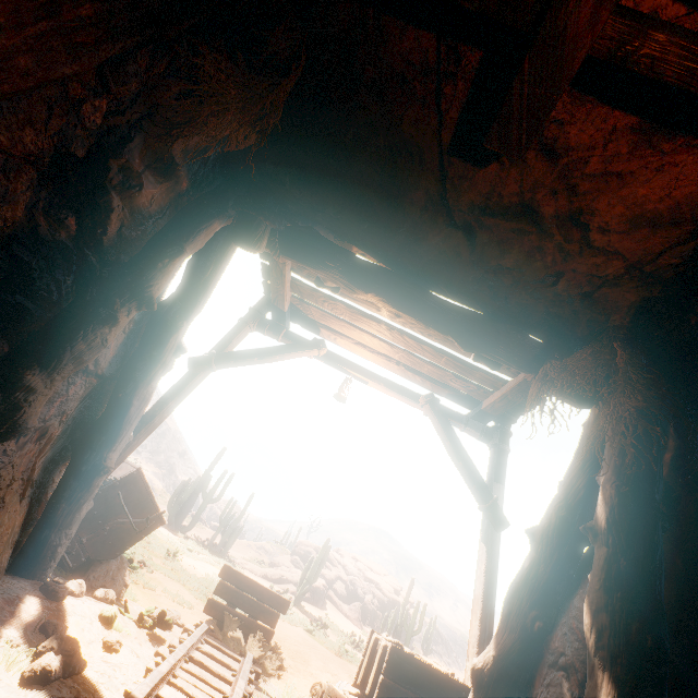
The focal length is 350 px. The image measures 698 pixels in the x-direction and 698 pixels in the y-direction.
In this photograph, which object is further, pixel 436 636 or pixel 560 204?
pixel 436 636

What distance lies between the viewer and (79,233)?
8.71ft

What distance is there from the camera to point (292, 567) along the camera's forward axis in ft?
94.7

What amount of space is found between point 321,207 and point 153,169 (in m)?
1.48

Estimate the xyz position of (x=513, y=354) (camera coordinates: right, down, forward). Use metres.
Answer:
(1.74, 0.06, 3.70)

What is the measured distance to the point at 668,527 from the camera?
2.63m

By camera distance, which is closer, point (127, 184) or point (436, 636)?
point (127, 184)

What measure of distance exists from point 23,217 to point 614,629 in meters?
4.87

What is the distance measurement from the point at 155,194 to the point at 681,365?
4627 mm

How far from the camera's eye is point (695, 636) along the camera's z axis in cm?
225

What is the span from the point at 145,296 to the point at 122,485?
3.34 metres

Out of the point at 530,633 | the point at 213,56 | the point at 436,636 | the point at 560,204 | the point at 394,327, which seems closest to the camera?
the point at 213,56

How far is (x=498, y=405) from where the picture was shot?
521cm

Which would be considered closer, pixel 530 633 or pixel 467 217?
pixel 467 217

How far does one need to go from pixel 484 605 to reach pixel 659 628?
2.66 meters

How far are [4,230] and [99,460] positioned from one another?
2.44m

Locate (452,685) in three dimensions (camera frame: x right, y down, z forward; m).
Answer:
(1.16, 3.78, 3.92)

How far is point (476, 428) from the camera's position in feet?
18.9

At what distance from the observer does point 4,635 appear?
2.51m

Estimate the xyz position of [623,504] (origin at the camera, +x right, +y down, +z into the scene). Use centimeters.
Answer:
(212, 120, 270)

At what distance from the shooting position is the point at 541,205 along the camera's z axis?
2770 mm

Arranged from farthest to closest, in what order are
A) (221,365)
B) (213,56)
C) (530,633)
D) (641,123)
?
(221,365) → (530,633) → (641,123) → (213,56)

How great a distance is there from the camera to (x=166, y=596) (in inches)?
307
